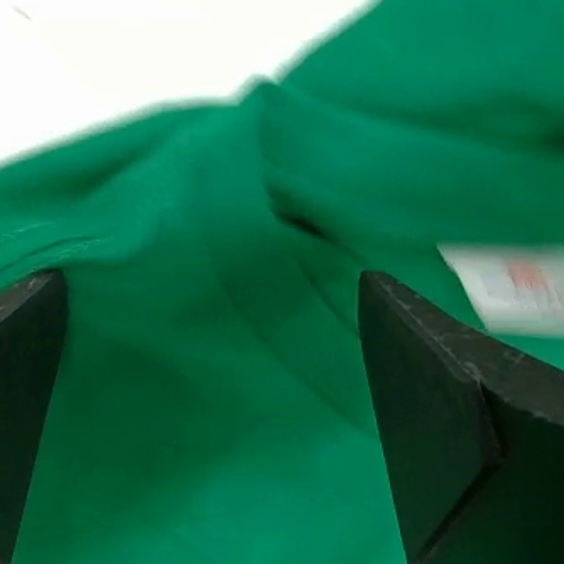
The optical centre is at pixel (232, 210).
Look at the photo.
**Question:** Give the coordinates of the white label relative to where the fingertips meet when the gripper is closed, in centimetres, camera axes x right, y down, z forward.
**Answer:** (7.5, 0.3, 0.4)

